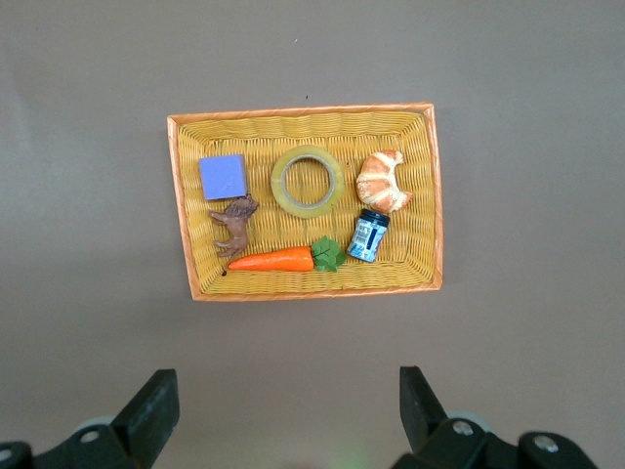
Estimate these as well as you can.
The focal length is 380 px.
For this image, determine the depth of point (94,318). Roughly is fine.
0.65 m.
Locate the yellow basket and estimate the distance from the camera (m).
(304,122), 0.57 m
